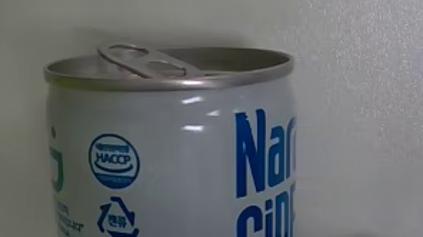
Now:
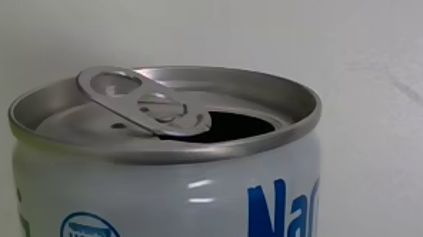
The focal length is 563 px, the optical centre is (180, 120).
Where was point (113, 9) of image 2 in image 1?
out of view
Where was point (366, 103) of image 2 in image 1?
out of view
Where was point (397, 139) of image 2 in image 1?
out of view
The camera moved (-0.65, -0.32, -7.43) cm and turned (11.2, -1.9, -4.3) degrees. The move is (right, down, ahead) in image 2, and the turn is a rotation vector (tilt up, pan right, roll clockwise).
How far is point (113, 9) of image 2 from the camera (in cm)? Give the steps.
In image 1: out of view, so can't triangulate
Estimated depth ≈ 22.4 cm
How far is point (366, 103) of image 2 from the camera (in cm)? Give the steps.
In image 1: out of view, so can't triangulate
Estimated depth ≈ 20.7 cm
